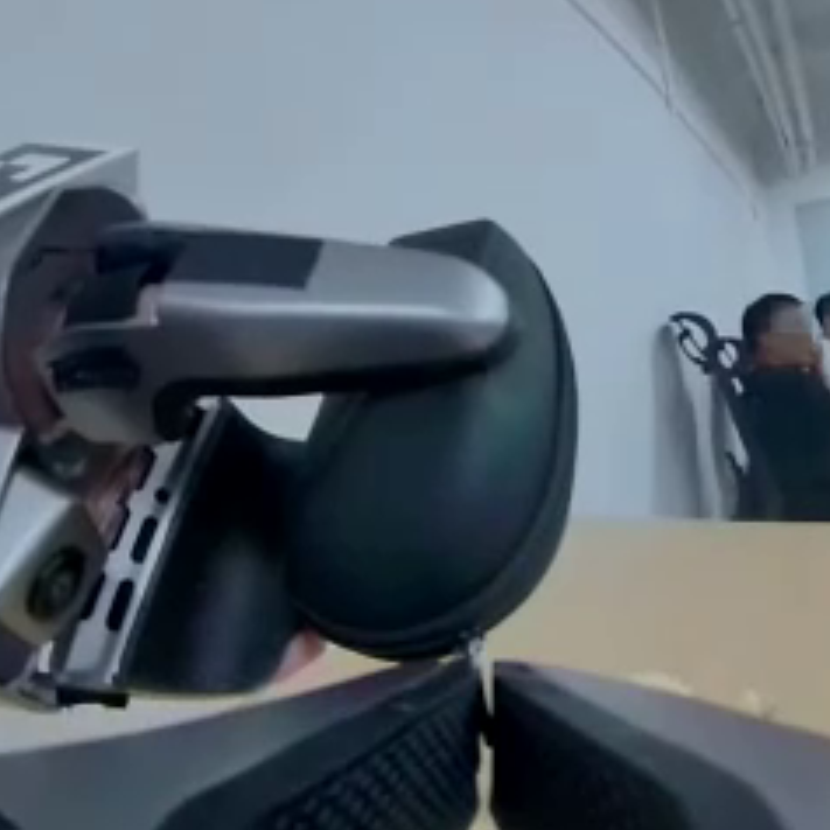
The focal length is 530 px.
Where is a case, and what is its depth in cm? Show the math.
Position in the image: (422, 422)
Endpoints: (342, 400), (568, 502)
Size in the image = √((568 − 342)² + (502 − 400)²) = 248 px
True size ≈ 5.4 cm
Distance from the camera = focal length × true size / size in the image = 530 × 5.4 / 248 = 11.5 cm
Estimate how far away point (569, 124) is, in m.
1.279
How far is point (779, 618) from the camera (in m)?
0.521
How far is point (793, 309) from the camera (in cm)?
149.3
